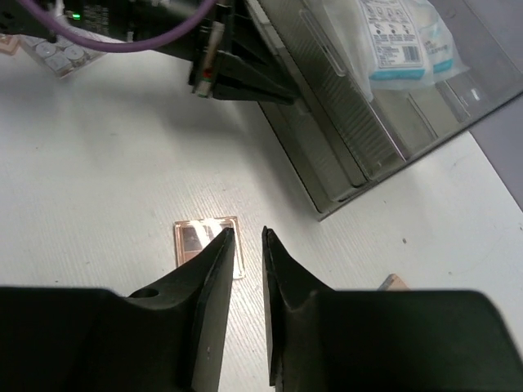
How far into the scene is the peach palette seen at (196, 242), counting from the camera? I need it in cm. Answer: 34.0 centimetres
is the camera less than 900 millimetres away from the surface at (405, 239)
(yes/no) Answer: Yes
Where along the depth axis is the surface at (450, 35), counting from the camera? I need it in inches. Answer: 12.0 inches
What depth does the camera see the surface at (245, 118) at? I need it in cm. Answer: 40.8 centimetres
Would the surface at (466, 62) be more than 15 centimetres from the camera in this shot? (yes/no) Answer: Yes
